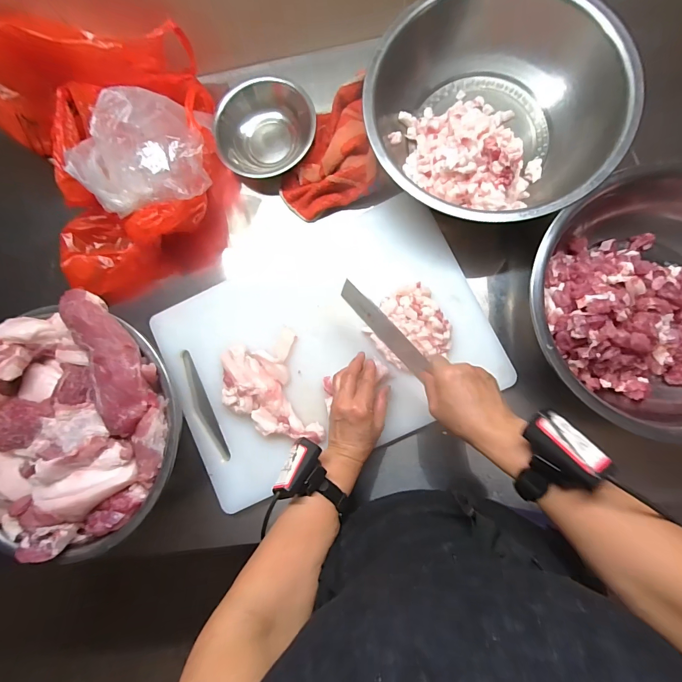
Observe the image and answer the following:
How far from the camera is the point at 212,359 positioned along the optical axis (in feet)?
1.83

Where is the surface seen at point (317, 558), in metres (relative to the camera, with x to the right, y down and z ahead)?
(-0.025, 0.227, 0.372)

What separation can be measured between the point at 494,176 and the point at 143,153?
45.6cm

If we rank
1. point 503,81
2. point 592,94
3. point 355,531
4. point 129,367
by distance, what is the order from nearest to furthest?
point 355,531 → point 129,367 → point 592,94 → point 503,81

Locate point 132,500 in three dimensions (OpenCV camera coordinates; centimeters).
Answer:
(-27.1, 20.7, 46.3)

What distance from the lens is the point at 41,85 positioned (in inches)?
19.66

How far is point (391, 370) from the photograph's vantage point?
530mm

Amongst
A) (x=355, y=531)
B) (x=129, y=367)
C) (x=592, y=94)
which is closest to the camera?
(x=355, y=531)

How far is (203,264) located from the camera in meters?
0.63

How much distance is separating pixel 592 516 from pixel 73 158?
0.69 m

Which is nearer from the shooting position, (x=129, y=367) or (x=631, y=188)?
(x=129, y=367)

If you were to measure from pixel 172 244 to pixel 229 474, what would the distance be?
385mm

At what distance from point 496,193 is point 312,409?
39.9 centimetres

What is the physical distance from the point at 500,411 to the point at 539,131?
18.25 inches

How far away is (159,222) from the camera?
1.638ft

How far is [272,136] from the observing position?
60.0cm

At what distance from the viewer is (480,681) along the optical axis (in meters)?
0.17

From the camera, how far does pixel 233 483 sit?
0.54 meters

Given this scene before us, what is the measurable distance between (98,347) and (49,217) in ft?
2.79

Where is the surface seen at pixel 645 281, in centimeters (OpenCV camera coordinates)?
(40.3, -7.9, 47.2)

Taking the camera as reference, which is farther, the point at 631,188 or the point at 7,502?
the point at 631,188

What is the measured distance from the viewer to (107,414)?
0.45 meters

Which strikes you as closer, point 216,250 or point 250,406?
point 250,406
